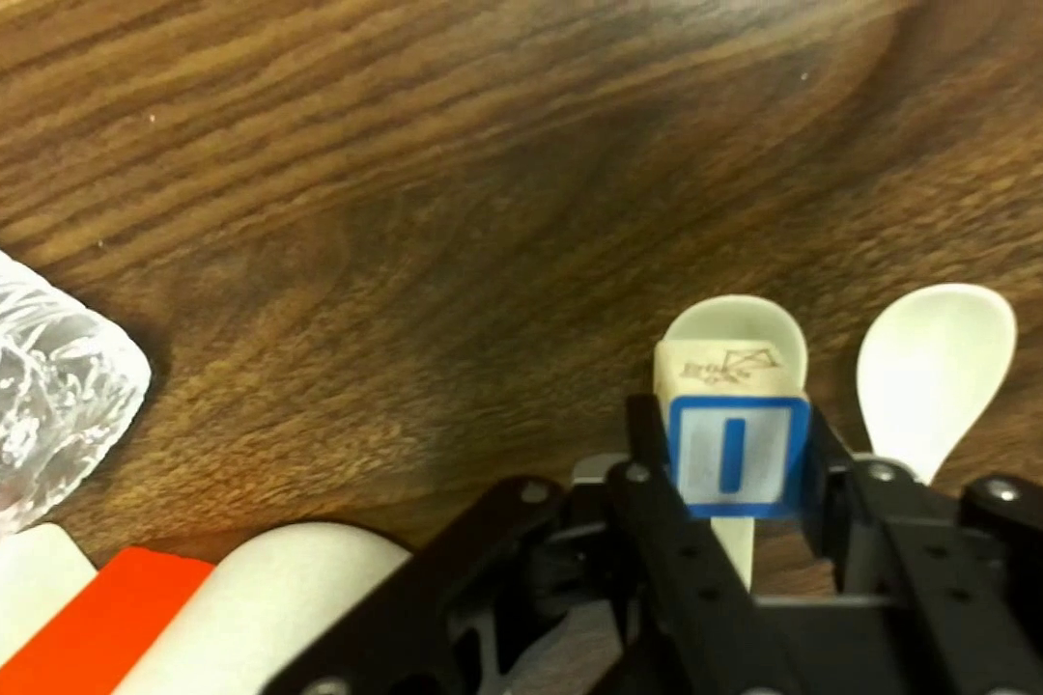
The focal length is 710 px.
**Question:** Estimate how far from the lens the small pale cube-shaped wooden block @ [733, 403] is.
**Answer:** Approx. 148 mm

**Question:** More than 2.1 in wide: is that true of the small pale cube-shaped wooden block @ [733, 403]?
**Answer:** No

